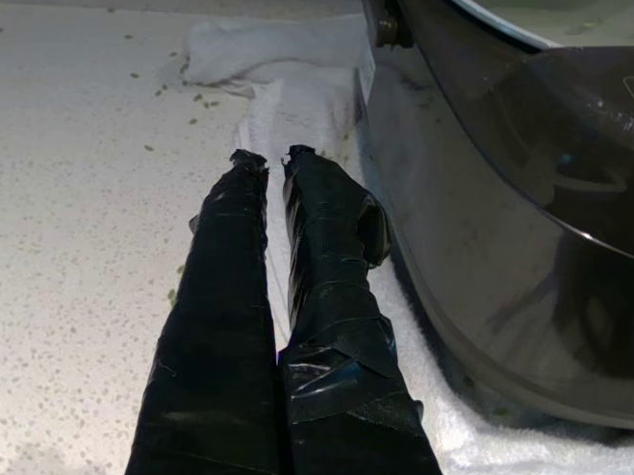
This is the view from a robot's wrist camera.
### From where the camera sits, does the surface at (x=545, y=126) lie nearer than the surface at (x=81, y=212)?
yes

### Using depth, how far is the surface at (x=81, y=212) from the surface at (x=578, y=429) in centimetres? Roughly is fine. Just the number.
32

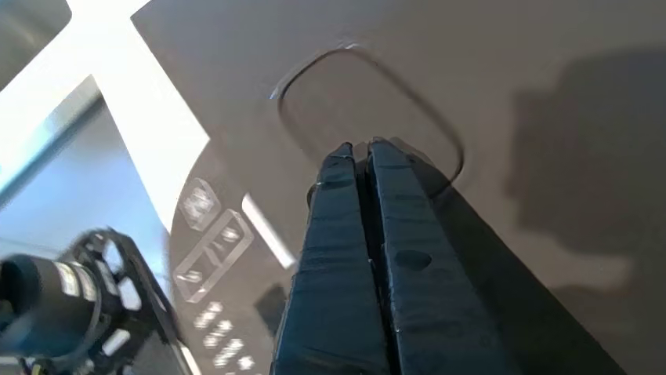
### From where the camera sits, does the surface at (x=441, y=56) lie nearer than the surface at (x=12, y=270)?
yes

### Using depth, how far is the surface at (x=441, y=56) from the surface at (x=252, y=129) in centimetres? Roughly is fine. Just the number.
10

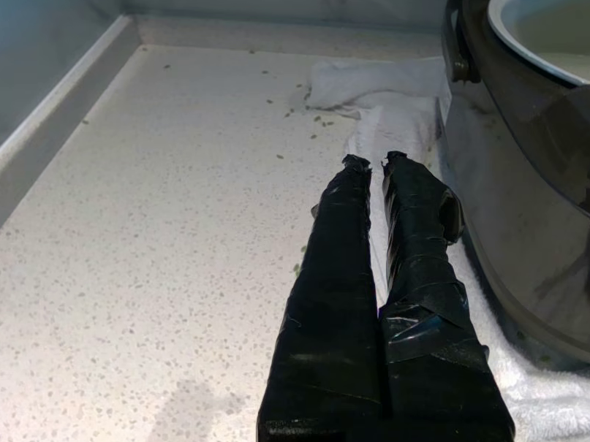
### From where the camera sits, does the surface at (x=350, y=36) lie nearer than the surface at (x=187, y=216)?
no

### Using depth, how far is the surface at (x=16, y=308) from the surface at (x=32, y=112) in centimetres? Roughly is fine. Just the number.
21

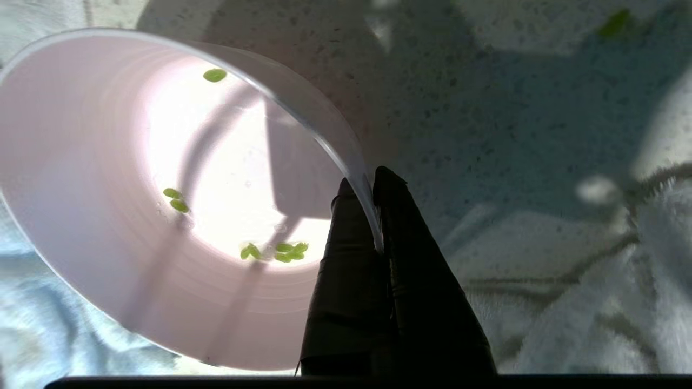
### Using depth, how far is the surface at (x=512, y=320) from the surface at (x=24, y=285) in centimetres? Roughly is fine. Just the number.
23

